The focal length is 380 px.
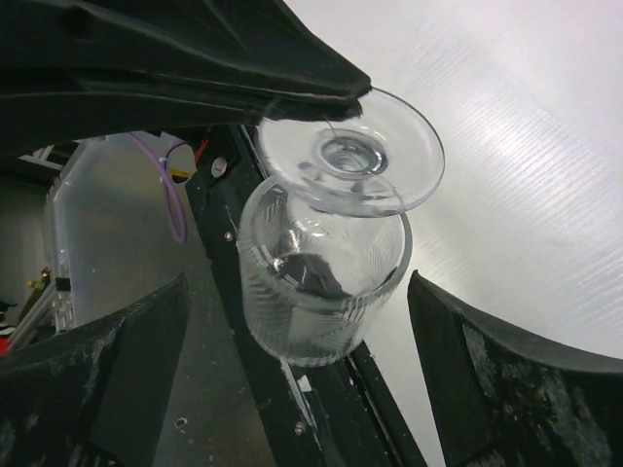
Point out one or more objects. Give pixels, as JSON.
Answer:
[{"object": "bowl", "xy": [320, 281]}]

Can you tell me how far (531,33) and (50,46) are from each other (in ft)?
1.117

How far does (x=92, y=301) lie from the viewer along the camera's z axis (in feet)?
2.265

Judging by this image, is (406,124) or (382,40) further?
(382,40)

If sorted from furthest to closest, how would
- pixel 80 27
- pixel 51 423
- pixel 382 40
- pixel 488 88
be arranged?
pixel 382 40 → pixel 488 88 → pixel 80 27 → pixel 51 423

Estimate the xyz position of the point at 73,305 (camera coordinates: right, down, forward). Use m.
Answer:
(-0.472, 0.138, 0.742)

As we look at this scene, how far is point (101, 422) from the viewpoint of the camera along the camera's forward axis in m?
0.087

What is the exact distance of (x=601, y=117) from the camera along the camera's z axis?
0.876 ft

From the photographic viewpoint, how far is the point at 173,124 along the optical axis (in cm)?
12.8

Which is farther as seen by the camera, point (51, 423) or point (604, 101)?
point (604, 101)

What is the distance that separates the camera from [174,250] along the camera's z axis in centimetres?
55.6

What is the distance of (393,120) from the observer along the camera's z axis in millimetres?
136

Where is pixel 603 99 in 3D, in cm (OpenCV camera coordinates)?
(20.6, -9.7, 26.9)

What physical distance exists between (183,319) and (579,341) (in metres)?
0.255

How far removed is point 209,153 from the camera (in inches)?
20.90

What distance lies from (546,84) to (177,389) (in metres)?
0.520

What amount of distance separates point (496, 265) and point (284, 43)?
24.0 cm

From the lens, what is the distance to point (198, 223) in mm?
532
